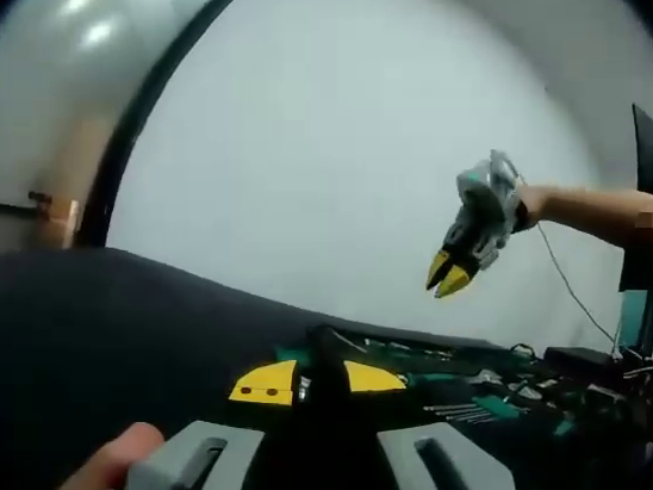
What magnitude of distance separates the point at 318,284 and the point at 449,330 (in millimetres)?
448

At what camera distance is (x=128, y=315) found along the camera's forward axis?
19.8 centimetres

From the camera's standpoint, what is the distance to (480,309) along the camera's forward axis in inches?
28.10

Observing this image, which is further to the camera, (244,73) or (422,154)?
(422,154)

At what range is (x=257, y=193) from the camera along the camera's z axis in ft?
1.75

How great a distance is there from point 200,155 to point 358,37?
0.59 m

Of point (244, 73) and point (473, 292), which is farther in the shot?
point (473, 292)

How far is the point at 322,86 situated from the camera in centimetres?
56.2

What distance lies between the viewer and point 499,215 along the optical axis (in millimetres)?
253

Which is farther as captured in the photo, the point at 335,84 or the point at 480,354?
the point at 335,84

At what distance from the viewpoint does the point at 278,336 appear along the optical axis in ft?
1.04

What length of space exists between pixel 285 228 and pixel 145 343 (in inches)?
16.14

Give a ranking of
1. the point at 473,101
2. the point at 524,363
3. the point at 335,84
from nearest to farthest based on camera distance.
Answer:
1. the point at 524,363
2. the point at 335,84
3. the point at 473,101

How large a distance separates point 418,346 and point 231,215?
1.471 ft

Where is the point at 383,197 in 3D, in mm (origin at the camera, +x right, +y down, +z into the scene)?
(140, -118, 608)

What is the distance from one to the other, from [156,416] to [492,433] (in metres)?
0.22

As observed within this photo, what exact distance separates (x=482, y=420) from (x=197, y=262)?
562mm

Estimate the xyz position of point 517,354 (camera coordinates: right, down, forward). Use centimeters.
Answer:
(43.8, 24.6, 41.0)

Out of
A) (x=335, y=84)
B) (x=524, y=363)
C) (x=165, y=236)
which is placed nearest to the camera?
(x=524, y=363)

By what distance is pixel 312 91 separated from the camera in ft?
1.82

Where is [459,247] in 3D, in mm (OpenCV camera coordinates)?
(175, 2, 299)

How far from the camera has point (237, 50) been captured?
50.0 cm

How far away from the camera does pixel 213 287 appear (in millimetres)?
458
